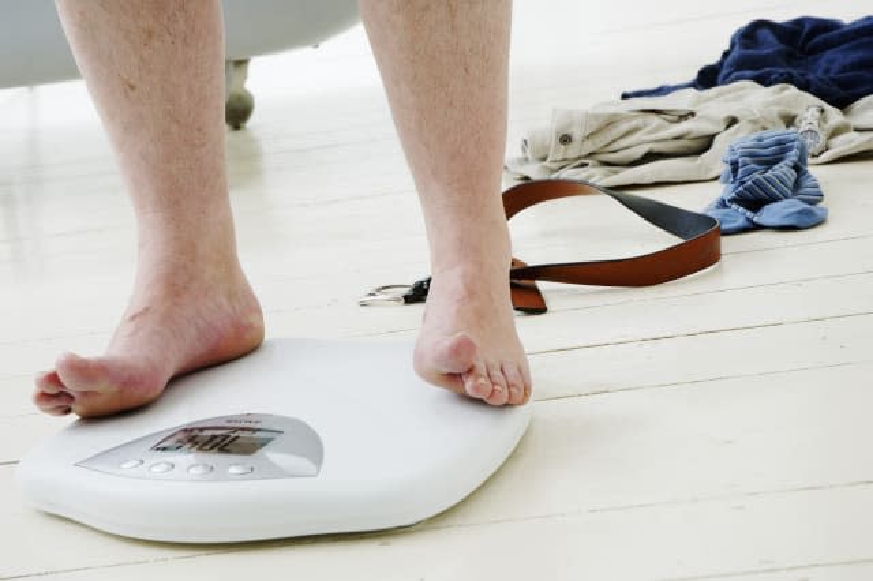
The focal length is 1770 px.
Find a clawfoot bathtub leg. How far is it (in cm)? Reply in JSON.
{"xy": [238, 94], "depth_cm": 263.5}
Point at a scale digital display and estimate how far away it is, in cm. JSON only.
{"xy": [217, 441], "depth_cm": 111.9}
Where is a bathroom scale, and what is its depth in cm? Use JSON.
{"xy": [276, 450], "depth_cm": 109.8}
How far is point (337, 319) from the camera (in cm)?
146.5
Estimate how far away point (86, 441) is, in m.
1.15
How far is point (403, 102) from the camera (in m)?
1.21
